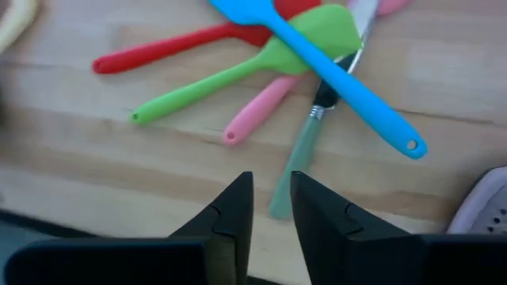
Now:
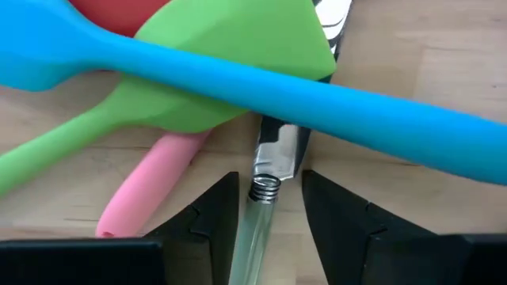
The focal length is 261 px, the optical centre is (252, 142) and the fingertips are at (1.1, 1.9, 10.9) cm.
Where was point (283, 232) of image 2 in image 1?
[325, 150]
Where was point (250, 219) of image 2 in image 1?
[308, 127]
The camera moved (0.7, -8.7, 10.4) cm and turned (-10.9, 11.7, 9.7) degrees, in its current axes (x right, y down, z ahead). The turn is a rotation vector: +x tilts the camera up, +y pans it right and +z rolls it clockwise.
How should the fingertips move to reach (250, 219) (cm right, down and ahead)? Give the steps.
Match in image 1: (308, 127)
Lens distortion: small
With the camera's turn undone = (308, 127) rotated by (10.9, -11.7, -9.7) degrees = (247, 72)
Disparity in y = 72 - 219 = -147 px
Pixels from centre = 72 - 142 = -70 px
Depth = (focal length * move down - pixels from centre * move ahead) / disparity = (261 * (-8.7) - (-70) * 10.4) / (-147) = (-2270.7 - (-728)) / (-147) = -1542.7 / (-147) = 10.5 cm
Right of the camera = (x - centre x) * depth / focal length = (250 - 252) * 10.5 / 261 = -0.1 cm
Down from the camera = (y - centre y) * depth / focal length = (219 - 142) * 10.5 / 261 = 3.1 cm
Offset = (right, down, depth) - fingertips = (-0.1, 3.1, 10.5) - (1.1, 1.9, 10.9) = (-1.2, 1.2, -0.4) cm
Would the fingertips close on that exact spot? maybe
